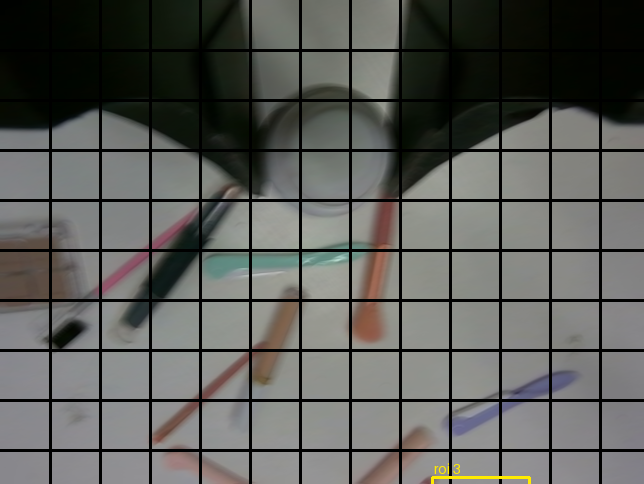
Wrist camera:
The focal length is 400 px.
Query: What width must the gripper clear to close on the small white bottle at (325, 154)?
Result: 3.9 centimetres
